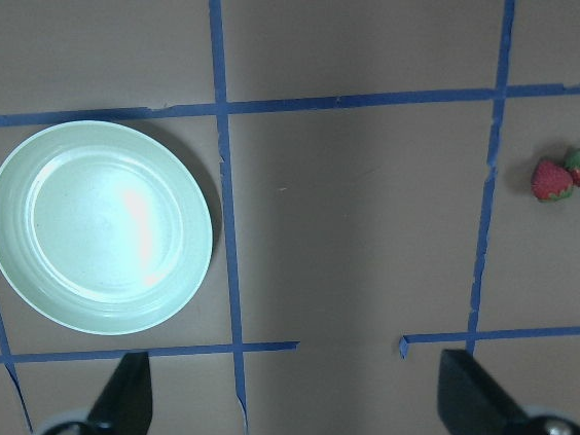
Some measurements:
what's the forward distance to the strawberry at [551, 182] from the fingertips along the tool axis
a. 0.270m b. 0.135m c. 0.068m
a
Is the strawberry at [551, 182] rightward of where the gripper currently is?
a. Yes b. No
a
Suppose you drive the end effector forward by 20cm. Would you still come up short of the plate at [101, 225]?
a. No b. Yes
b
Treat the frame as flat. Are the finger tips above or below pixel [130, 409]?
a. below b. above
b
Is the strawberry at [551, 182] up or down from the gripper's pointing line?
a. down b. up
b
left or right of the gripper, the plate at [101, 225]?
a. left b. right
a
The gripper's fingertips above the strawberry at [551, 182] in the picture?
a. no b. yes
a
